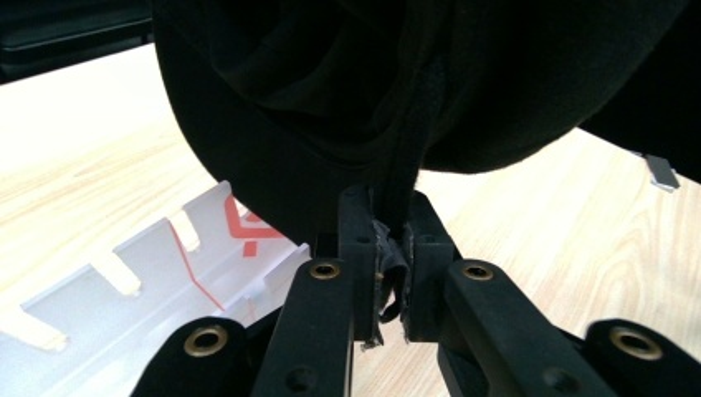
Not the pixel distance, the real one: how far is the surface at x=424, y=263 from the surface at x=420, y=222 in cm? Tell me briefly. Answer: roughly 1.3cm
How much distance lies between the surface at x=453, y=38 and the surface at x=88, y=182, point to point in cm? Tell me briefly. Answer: approx 30.9cm
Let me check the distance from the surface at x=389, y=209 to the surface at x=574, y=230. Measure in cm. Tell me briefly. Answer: Close to 28.6cm.
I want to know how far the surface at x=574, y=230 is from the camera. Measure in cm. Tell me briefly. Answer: That's 30.9cm.
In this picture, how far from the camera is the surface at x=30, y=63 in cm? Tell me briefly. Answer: It's 77.9cm away.
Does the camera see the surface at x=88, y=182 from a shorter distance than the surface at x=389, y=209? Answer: No
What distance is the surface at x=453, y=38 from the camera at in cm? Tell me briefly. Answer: I'd estimate 6.8cm.
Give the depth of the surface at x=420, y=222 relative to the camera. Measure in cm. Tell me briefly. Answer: I'd estimate 9.1cm.
